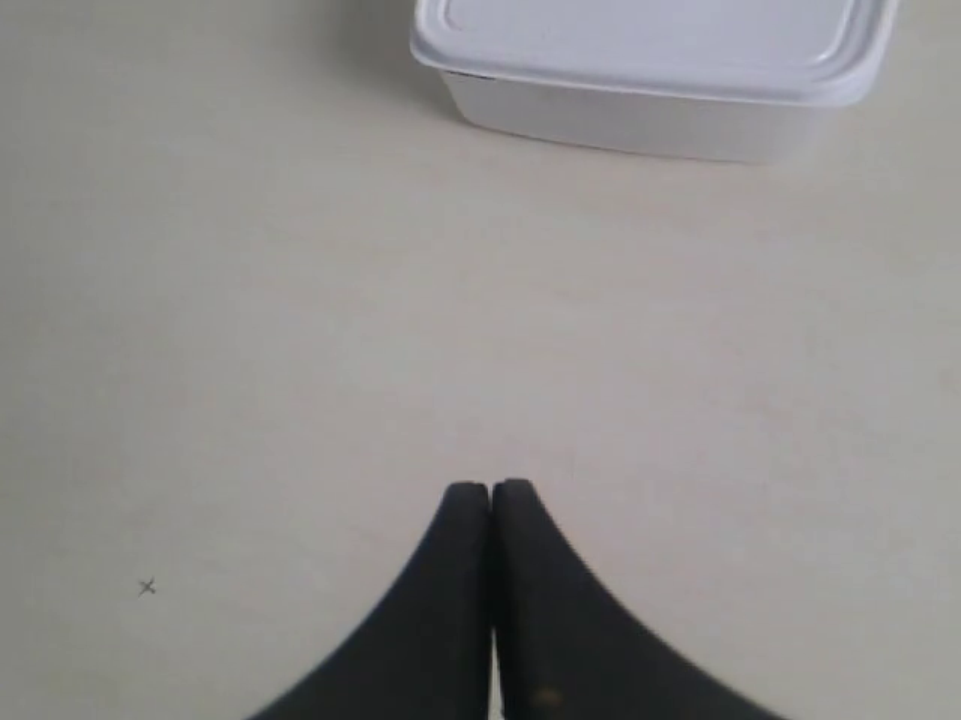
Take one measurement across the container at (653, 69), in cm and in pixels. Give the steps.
Physical size ≈ 18.0 cm
Opposite edges: (443, 81), (874, 81)
Size in pixels = 874 - 443 = 431 px
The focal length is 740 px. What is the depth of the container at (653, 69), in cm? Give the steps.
Distance from the camera = focal length * physical size / size in pixels = 740 * 18.0 / 431 = 30.9 cm
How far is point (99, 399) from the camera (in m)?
0.394
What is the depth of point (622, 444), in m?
0.326
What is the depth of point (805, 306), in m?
0.328
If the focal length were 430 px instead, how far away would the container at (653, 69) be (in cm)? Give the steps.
Distance from the camera = focal length * physical size / size in pixels = 430 * 18.0 / 431 = 18.0 cm
